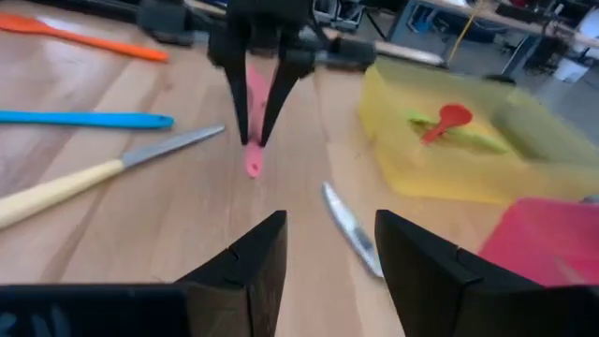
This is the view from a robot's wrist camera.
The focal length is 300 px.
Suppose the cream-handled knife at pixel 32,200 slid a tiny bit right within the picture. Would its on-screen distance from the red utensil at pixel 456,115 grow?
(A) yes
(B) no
(B)
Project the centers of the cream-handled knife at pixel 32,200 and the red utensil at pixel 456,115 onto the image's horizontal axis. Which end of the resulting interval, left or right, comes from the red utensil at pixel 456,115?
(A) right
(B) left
(A)
